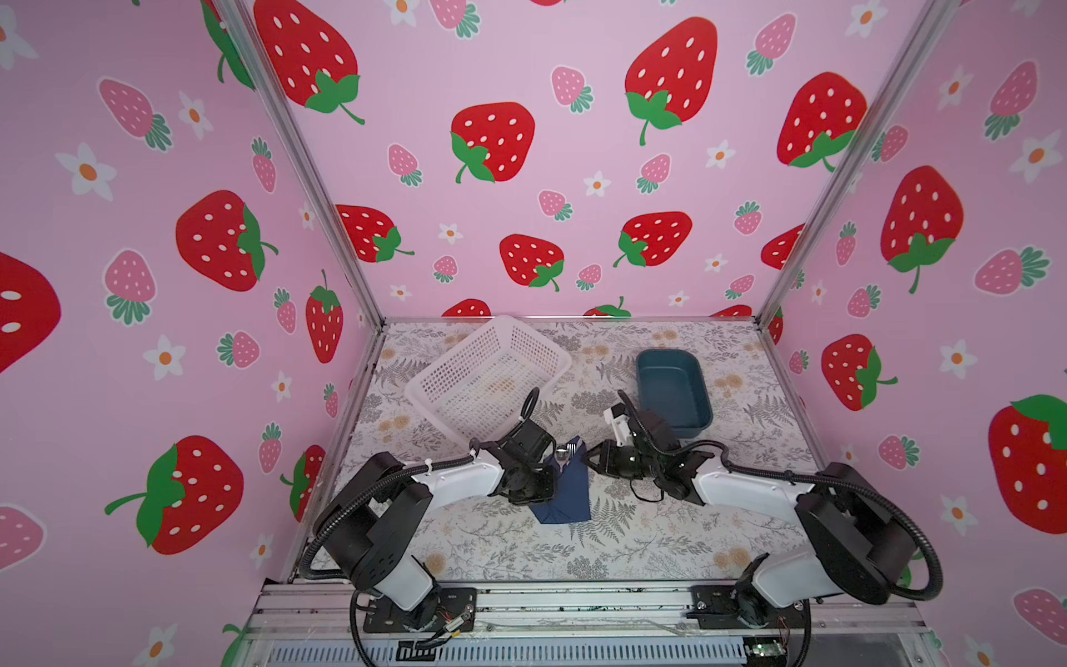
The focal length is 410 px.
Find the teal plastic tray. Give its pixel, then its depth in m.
(673, 389), 1.108 m
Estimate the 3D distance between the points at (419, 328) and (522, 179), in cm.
53.7
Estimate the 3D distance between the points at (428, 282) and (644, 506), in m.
0.827
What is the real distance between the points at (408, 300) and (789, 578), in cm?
111.6
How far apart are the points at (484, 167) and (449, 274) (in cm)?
33.2
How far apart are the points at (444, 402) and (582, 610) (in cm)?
56.9
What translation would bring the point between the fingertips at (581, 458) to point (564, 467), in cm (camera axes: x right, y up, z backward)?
-3.2, -3.7, -7.3
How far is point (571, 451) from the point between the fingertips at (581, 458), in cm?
9.6
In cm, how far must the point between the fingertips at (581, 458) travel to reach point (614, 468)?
10.3
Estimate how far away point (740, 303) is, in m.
1.242
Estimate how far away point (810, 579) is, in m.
0.540
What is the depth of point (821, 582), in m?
0.524
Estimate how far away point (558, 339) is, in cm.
119.8
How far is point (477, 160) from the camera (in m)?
0.918
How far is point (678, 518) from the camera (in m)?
0.865
